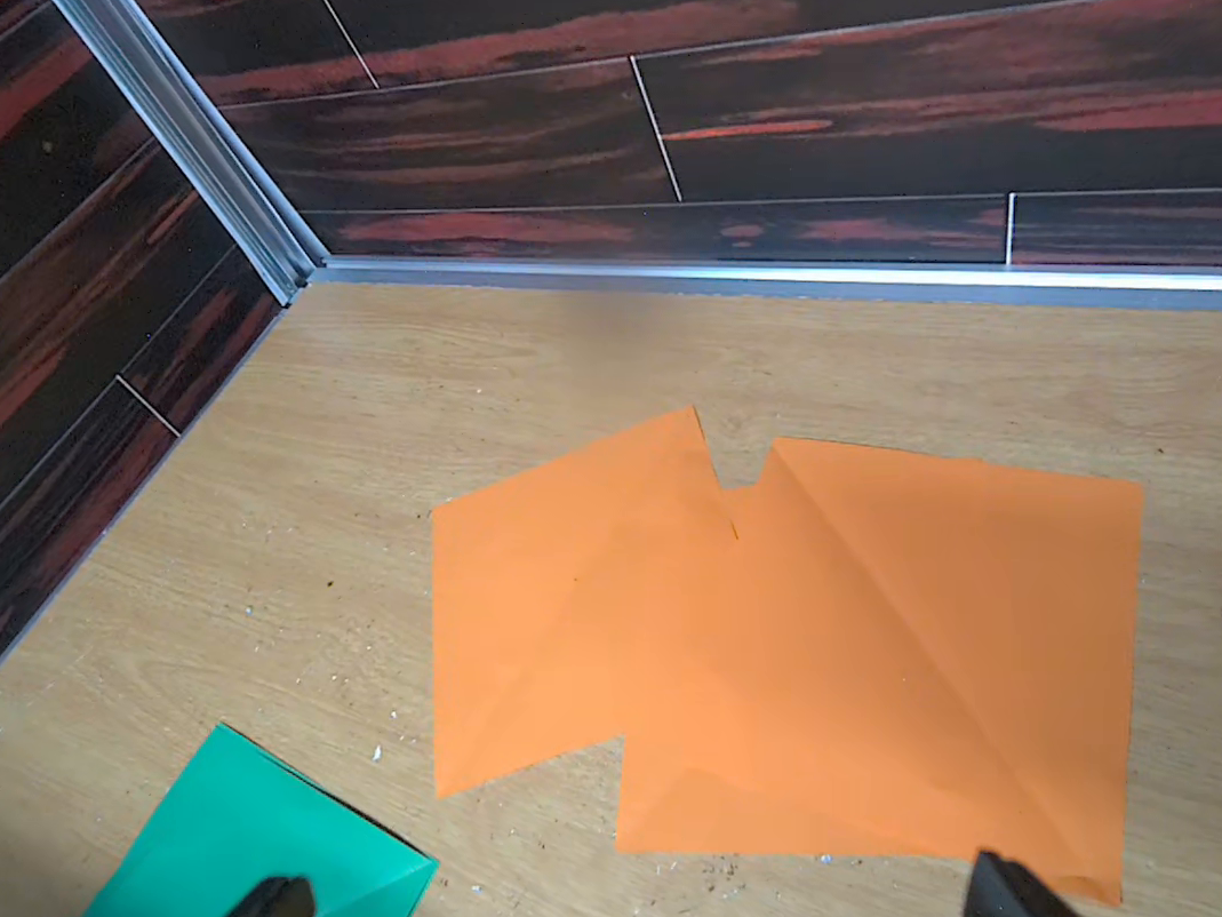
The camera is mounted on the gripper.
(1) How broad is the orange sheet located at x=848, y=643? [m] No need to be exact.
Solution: 0.21
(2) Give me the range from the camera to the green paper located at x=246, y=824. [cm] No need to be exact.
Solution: 43
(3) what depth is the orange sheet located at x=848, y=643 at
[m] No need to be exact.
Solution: 0.38
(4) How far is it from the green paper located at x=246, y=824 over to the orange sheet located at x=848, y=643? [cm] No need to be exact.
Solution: 34
